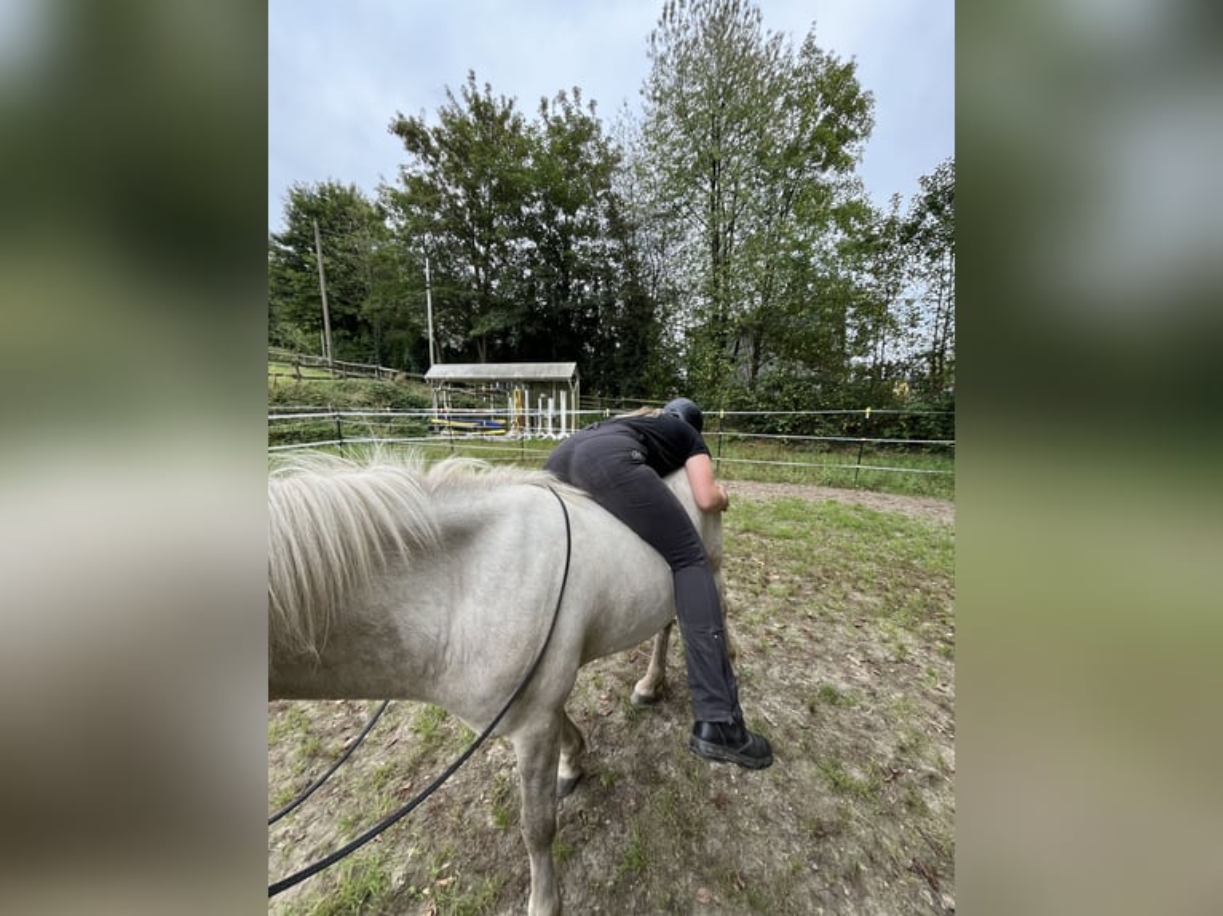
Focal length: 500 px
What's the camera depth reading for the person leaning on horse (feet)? 5.2ft
